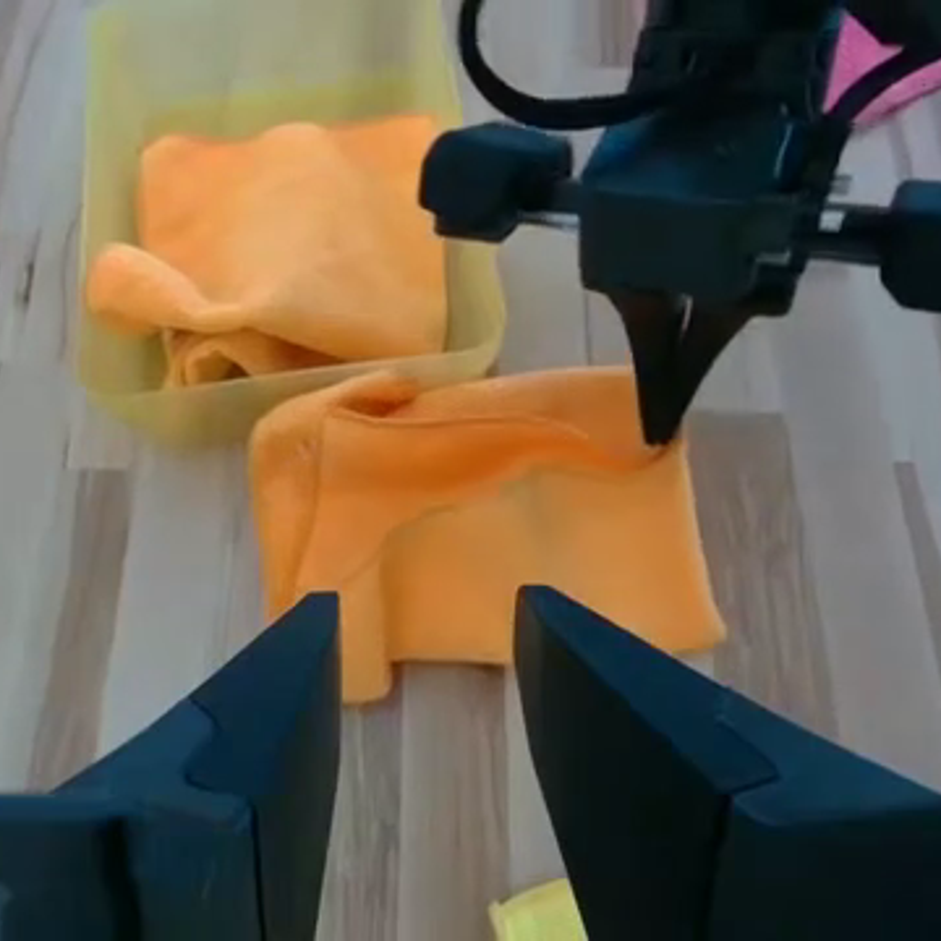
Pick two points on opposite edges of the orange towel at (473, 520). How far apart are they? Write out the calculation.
True size: about 18.5 cm
Endpoints: (263, 554), (689, 486)
Apparent size = sqrt((689 - 263)^2 + (554 - 486)^2) = 431 px
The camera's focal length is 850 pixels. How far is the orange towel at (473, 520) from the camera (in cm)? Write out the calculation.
Depth = focal length * true size / apparent size = 850 * 18.5 / 431 = 36.5 cm
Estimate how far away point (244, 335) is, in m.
0.37
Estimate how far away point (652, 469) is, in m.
0.36
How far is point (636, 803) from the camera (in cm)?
7.1
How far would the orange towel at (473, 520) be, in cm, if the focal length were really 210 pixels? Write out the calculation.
Depth = focal length * true size / apparent size = 210 * 18.5 / 431 = 9.0 cm
